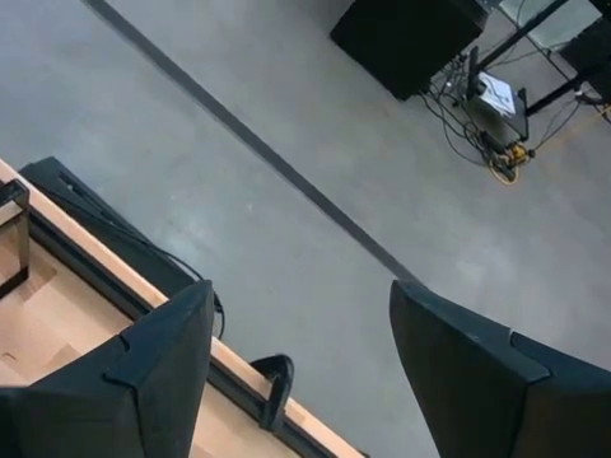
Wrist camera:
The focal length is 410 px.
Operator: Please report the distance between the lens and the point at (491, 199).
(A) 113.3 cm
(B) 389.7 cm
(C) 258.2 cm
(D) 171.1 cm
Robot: C
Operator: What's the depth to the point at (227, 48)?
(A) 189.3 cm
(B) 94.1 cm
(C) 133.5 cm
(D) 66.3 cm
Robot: A
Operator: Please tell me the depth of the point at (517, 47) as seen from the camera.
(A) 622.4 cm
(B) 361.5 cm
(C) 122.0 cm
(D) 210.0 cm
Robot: B
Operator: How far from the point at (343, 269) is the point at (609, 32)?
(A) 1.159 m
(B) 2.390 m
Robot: B
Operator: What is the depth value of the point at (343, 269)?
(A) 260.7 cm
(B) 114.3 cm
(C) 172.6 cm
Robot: C
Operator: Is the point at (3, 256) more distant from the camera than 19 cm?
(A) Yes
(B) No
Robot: A
